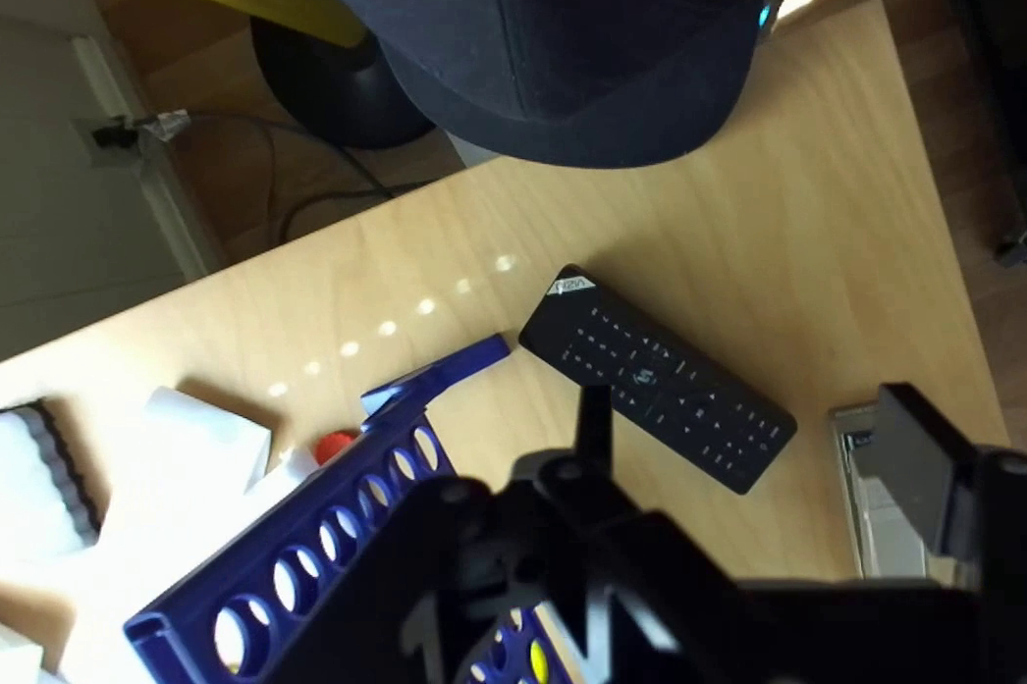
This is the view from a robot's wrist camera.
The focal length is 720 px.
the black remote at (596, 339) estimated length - 156 mm
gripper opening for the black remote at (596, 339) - 53 mm
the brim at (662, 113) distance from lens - 355 mm
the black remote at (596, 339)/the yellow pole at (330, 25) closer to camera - The black remote
